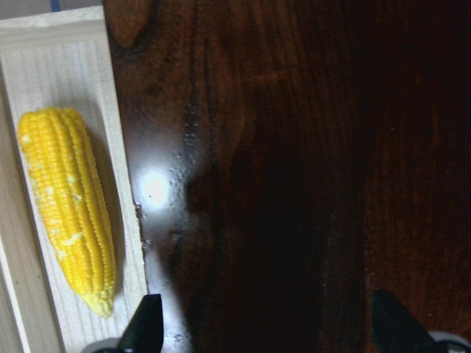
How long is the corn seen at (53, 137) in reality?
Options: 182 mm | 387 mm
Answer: 182 mm
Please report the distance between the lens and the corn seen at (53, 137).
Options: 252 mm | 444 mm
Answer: 252 mm
